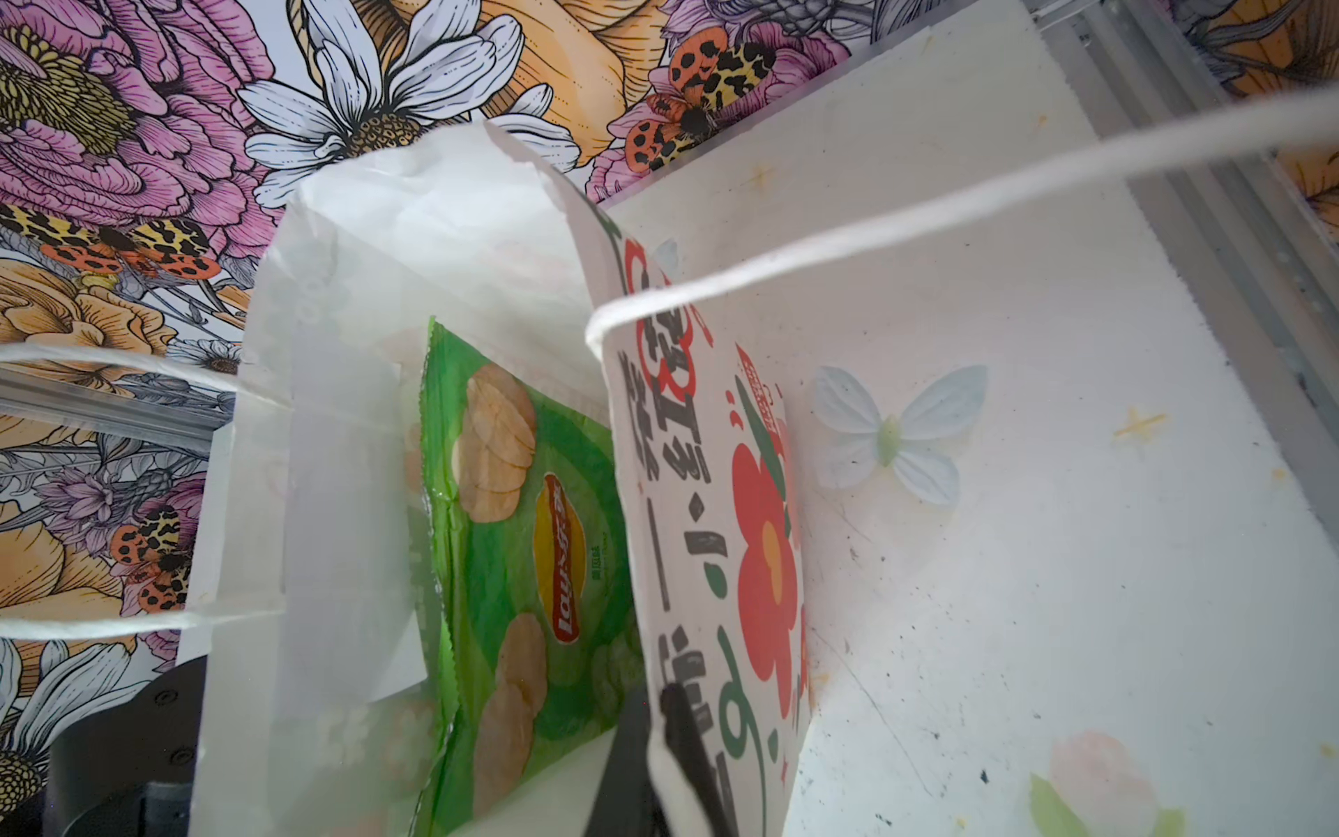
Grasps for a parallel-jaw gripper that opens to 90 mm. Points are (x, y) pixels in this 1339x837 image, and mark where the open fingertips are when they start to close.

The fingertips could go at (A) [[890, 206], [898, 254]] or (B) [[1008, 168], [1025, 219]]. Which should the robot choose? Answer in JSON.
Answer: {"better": "A", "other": "misses"}

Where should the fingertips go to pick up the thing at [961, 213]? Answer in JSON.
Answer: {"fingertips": [[805, 213], [816, 294]]}

